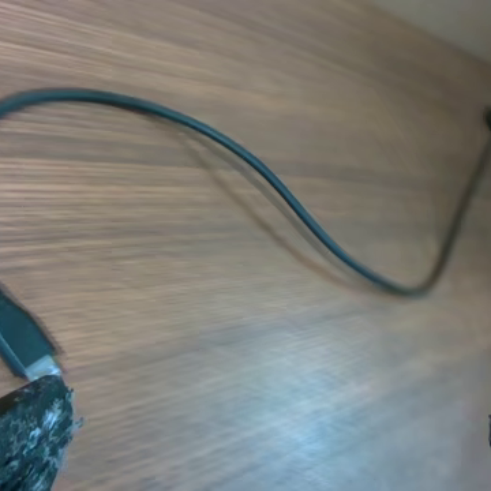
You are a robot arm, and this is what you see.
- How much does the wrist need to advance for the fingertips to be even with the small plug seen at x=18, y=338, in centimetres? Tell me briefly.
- 6.0 cm more.
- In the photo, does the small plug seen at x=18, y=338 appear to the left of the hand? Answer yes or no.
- yes
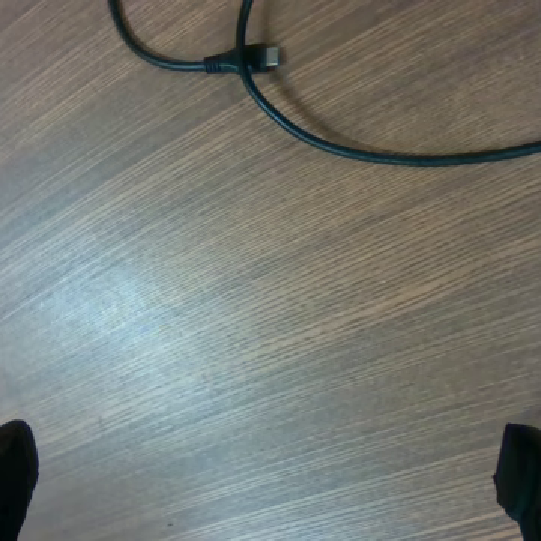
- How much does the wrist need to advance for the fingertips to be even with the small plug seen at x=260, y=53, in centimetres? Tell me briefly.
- 23.5 cm more.
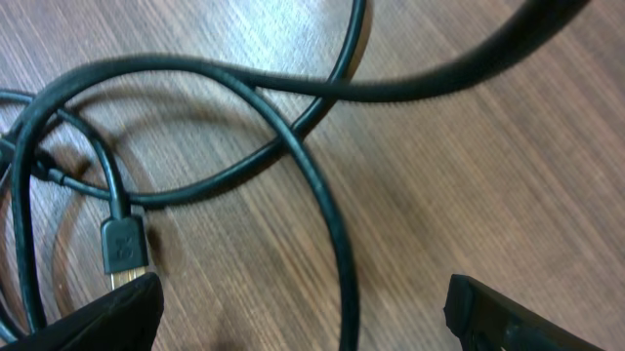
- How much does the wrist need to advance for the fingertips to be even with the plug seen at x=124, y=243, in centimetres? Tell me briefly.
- 3.0 cm more.
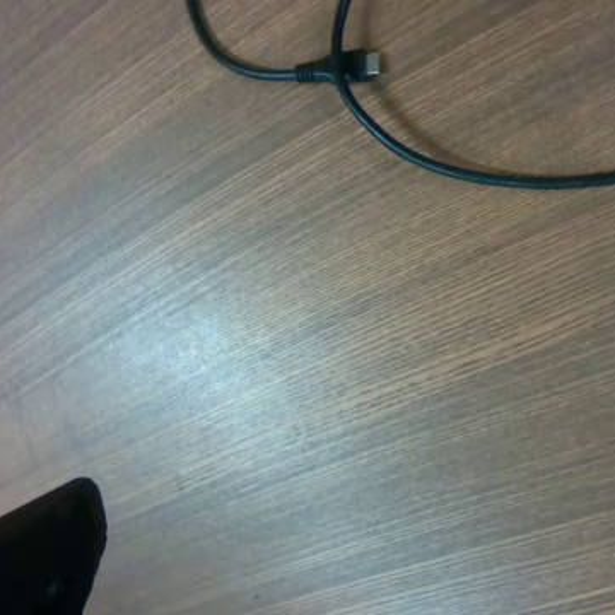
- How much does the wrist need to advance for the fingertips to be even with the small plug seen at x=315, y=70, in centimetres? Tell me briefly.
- 23.8 cm more.
